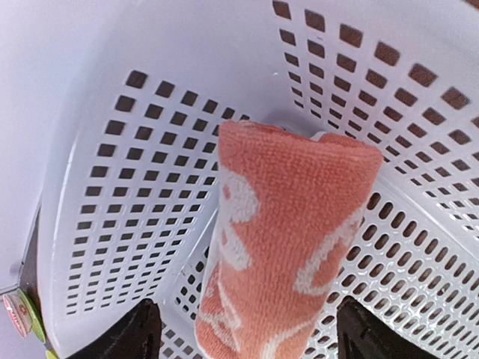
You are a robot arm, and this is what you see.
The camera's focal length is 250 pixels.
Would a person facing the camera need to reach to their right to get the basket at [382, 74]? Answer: no
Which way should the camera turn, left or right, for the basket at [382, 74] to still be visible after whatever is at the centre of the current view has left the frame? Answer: right
